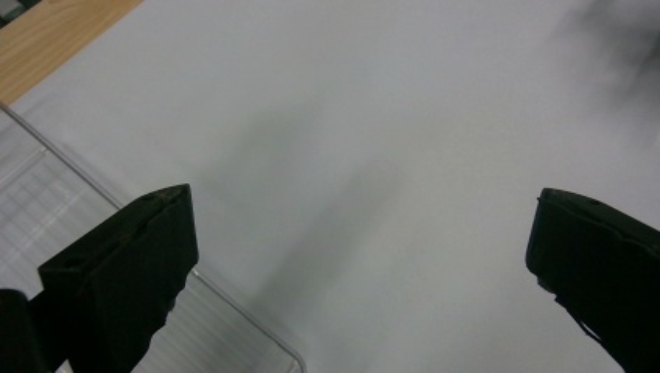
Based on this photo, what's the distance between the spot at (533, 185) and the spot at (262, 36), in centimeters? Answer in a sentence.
A string stretched from the spot at (533, 185) to the spot at (262, 36) would measure 26.4 cm.
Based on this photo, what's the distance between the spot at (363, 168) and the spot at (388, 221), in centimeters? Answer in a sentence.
A string stretched from the spot at (363, 168) to the spot at (388, 221) would measure 4.6 cm.
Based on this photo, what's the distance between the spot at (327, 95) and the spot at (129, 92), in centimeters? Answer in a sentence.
A string stretched from the spot at (327, 95) to the spot at (129, 92) would measure 16.3 cm.
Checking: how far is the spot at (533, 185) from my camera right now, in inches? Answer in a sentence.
The depth of the spot at (533, 185) is 10.7 in.
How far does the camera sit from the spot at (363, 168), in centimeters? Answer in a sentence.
Seen from the camera, the spot at (363, 168) lies at a depth of 26.8 cm.
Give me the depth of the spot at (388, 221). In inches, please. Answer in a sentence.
In camera coordinates, the spot at (388, 221) has a depth of 10.0 in.
